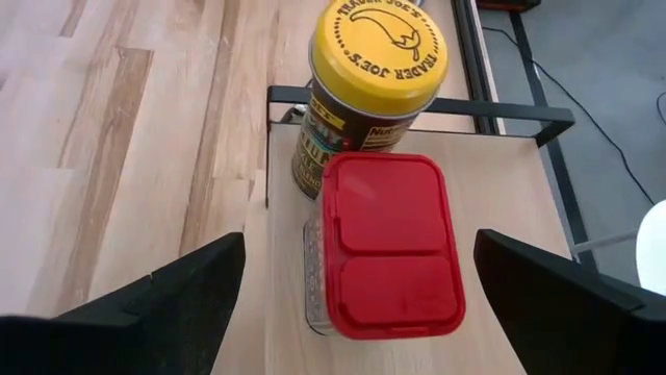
Query: Tell me the up/down offset of the jar near (x=378, y=46) relative to the end effector's line of sight in the wrist image. Give it in cm.
Result: up by 6.0 centimetres
Query: Give the straight-line distance between the lid near (x=393, y=282) and the tool tip. Give it in cm.
Result: 1.6 centimetres
Query: What forward distance along the tool axis separates the fingertips from the jar near (x=378, y=46)? Give it in cm.
Result: 2.7 centimetres
Query: lateral offset of the jar near (x=378, y=46) from the gripper fingers? Give it in cm.
Result: right by 0.5 centimetres
